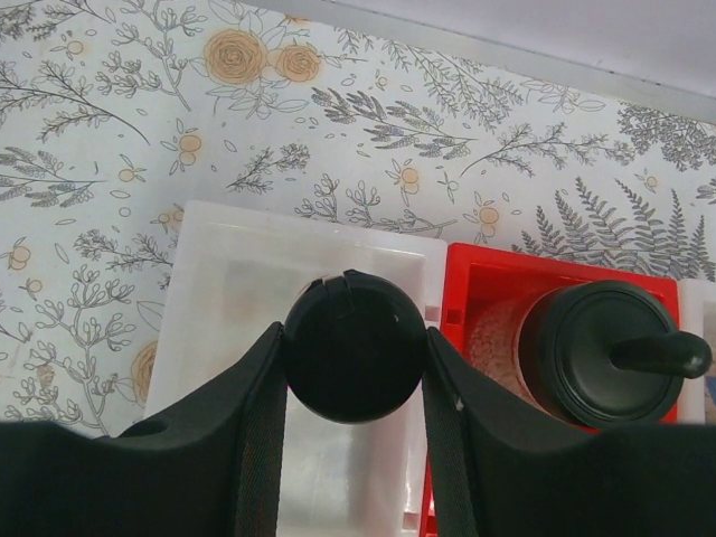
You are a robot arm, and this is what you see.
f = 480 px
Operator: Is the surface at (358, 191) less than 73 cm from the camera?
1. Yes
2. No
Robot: 1
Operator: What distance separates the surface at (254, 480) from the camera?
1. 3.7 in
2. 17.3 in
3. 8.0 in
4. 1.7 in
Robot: 1
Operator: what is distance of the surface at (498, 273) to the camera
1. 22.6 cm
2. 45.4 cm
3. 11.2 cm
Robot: 1
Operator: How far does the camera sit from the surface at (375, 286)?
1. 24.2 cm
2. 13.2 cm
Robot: 2
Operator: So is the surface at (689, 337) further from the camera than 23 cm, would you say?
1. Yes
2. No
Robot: 2
